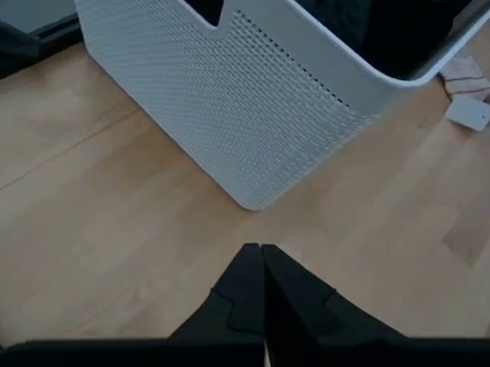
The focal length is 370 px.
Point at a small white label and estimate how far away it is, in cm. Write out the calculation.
Pixel: (471, 112)
Edge pixels: (466, 125), (476, 98)
Apparent size = √((476 - 466)² + (125 - 98)²) = 29 px
True size ≈ 3.8 cm
Depth = focal length × true size / apparent size = 370 × 3.8 / 29 = 48.5 cm
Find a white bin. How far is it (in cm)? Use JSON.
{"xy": [256, 88], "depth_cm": 22.9}
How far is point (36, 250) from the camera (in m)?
0.307
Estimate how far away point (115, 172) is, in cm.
35.2
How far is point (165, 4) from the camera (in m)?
0.240
